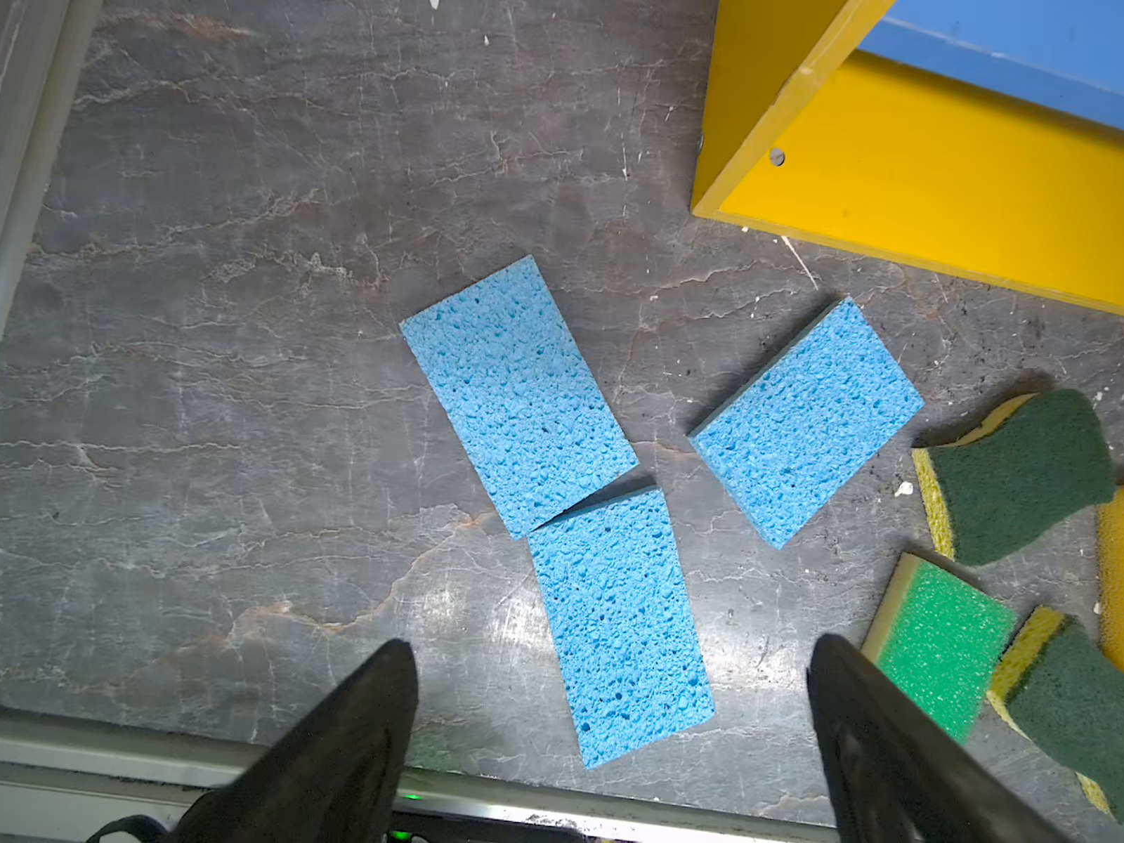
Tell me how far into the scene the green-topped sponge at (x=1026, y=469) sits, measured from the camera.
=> 0.276 m
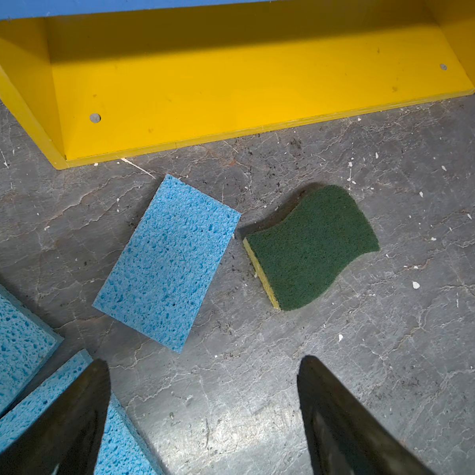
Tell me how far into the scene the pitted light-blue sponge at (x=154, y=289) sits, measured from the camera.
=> 0.212 m
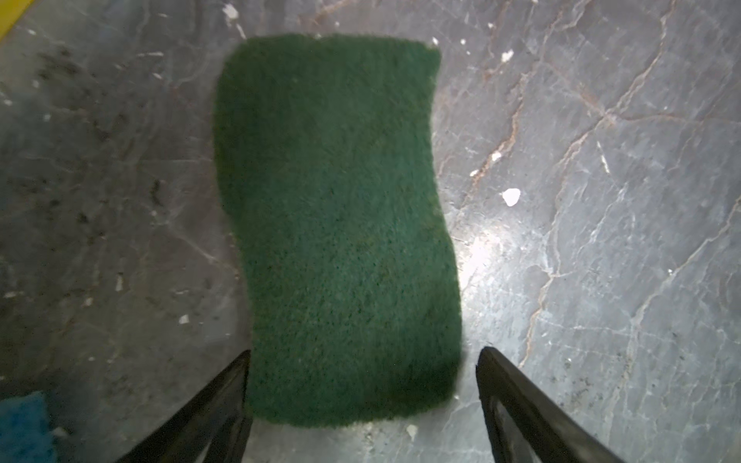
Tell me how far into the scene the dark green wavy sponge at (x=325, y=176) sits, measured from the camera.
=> 0.099 m
